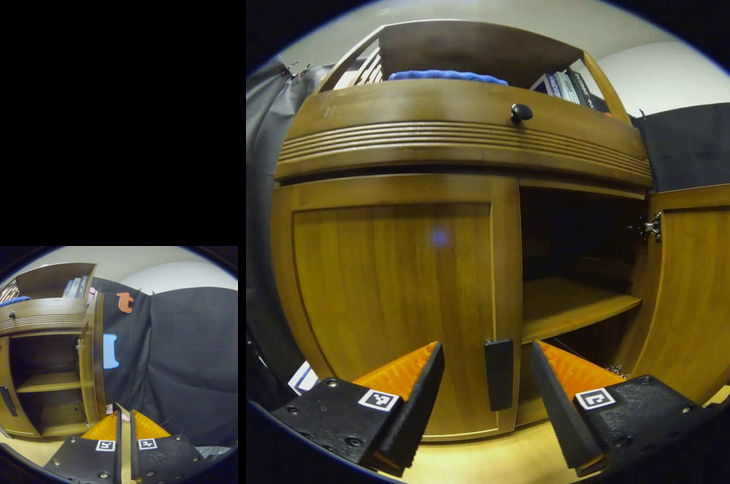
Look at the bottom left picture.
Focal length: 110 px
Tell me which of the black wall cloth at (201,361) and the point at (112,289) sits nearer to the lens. black wall cloth at (201,361)
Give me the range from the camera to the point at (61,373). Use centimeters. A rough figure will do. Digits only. 50
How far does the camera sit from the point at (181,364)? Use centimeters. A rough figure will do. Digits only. 75
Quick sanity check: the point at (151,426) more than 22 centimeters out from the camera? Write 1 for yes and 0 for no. 0
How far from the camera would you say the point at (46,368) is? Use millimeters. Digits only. 507
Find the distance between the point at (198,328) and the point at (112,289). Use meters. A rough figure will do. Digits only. 0.84
